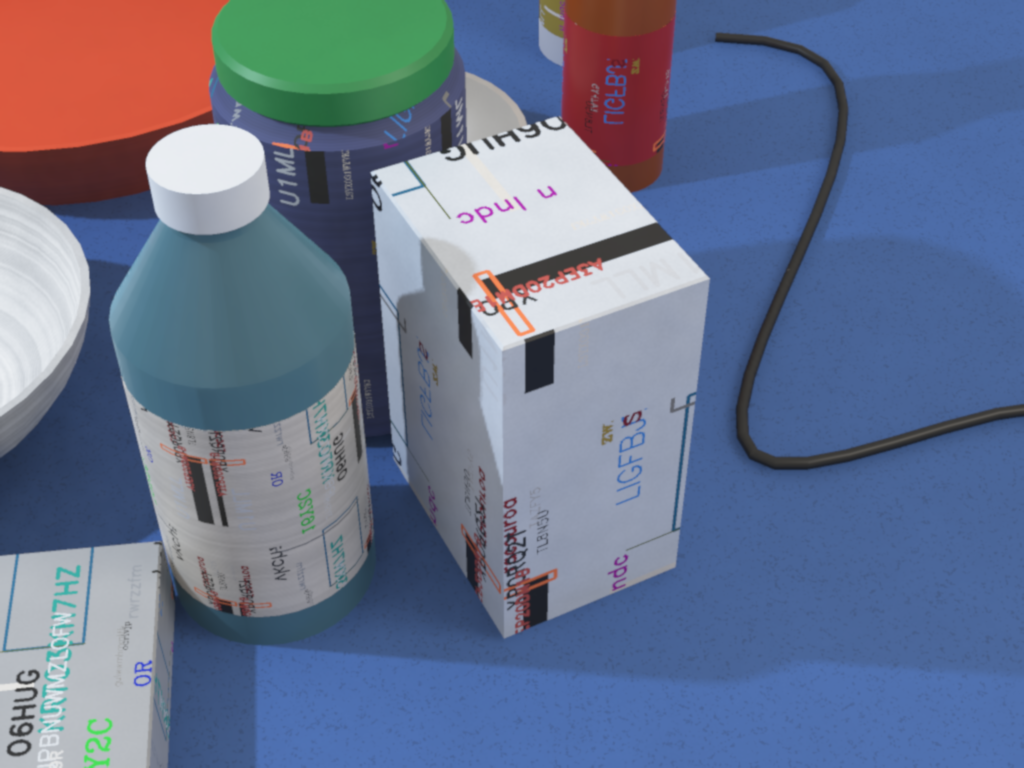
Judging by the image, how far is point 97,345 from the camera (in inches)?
22.84

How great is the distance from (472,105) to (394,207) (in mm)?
226

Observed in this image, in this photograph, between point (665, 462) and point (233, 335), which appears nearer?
point (233, 335)

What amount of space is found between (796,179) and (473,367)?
283 mm

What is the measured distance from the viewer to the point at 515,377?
1.322 ft

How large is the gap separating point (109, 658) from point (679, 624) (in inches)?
6.96

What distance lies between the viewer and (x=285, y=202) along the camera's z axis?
0.468 meters

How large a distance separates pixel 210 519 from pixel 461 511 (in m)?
0.081

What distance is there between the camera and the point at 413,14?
46.8 cm

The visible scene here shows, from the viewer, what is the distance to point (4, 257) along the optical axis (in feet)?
1.884

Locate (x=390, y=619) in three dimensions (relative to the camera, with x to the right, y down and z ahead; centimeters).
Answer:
(-3.9, 7.6, 48.8)

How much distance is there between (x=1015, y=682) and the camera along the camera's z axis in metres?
0.471

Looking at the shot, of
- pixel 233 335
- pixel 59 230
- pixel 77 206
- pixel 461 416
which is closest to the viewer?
pixel 233 335

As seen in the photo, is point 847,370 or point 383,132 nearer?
point 383,132

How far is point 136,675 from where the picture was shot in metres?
0.439

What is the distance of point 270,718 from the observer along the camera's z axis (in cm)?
46.1

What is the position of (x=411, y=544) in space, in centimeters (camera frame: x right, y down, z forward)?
(-3.4, 5.4, 51.0)

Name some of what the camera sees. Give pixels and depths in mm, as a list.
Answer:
- bottle (245, 398): 404 mm
